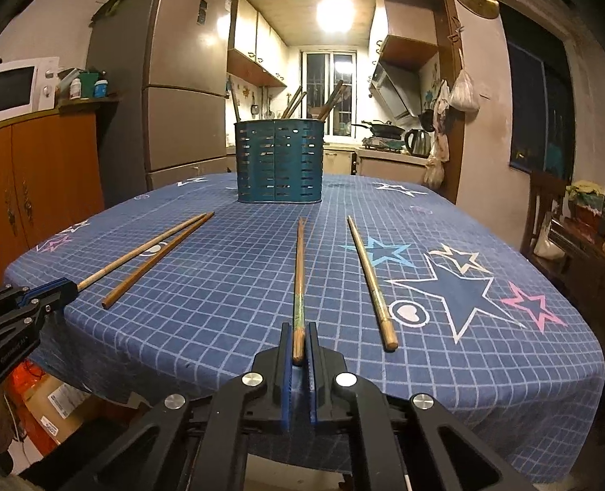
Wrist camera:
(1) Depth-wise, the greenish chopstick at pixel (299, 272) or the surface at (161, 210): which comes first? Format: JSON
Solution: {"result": "greenish chopstick at pixel (299, 272)"}
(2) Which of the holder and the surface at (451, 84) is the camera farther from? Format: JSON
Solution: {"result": "surface at (451, 84)"}
